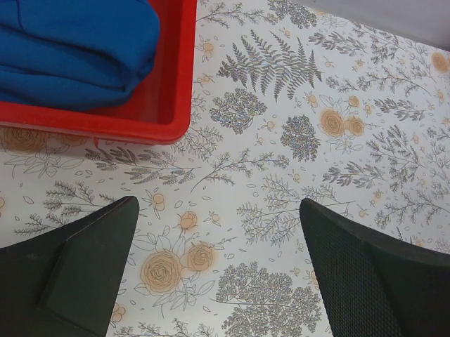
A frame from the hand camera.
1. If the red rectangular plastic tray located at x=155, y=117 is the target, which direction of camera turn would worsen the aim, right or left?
right
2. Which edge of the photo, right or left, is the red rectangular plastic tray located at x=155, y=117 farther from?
right
